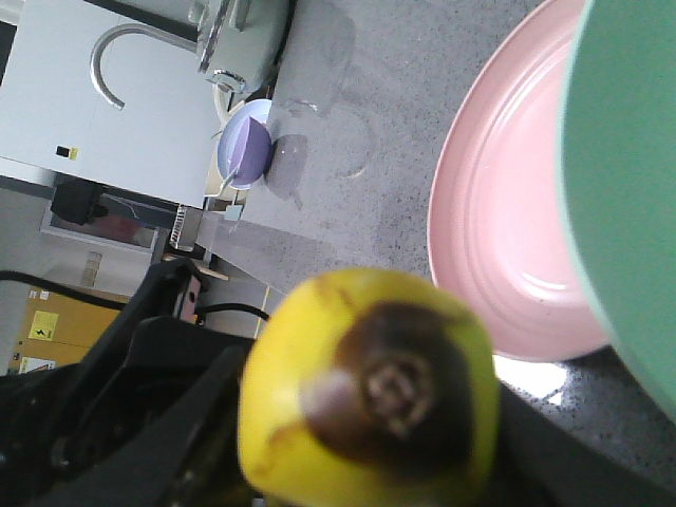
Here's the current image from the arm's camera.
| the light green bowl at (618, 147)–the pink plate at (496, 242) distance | 0.160m |
